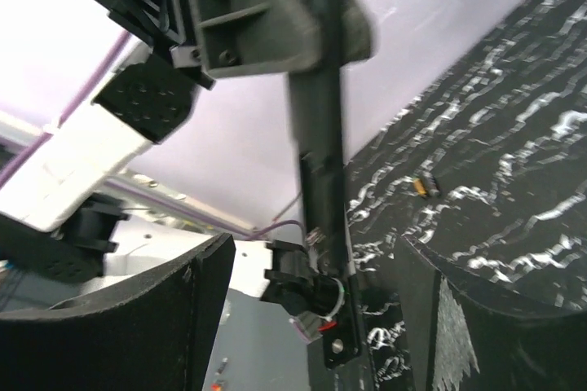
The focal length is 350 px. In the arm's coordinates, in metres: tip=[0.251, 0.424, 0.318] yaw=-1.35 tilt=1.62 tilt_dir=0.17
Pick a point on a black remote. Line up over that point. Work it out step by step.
Black remote: pixel (429, 184)
Where the gripper would land: (336, 254)
Offset right in the picture ≈ -0.071 m, ignoring height (the point only appears right of the landing spot because of the viewpoint)
Offset up in the picture ≈ 0.290 m
Picture right, in the arm's axes = (cos(yaw), sin(yaw)) = (cos(-1.35), sin(-1.35)) = (0.219, -0.976)
Picture up, in the arm's axes = (-sin(yaw), cos(yaw)) = (0.976, 0.219)
Move = offset right × picture right + offset up × picture up = -0.071 × (0.219, -0.976) + 0.290 × (0.976, 0.219) = (0.267, 0.133) m
Target = tip + move = (0.251, 0.424) + (0.267, 0.133) = (0.518, 0.557) m
Length of the move = √(0.267² + 0.133²) = 0.298 m
Lined up before moving (within 0.02 m)? 0.298 ≥ 0.02, so no
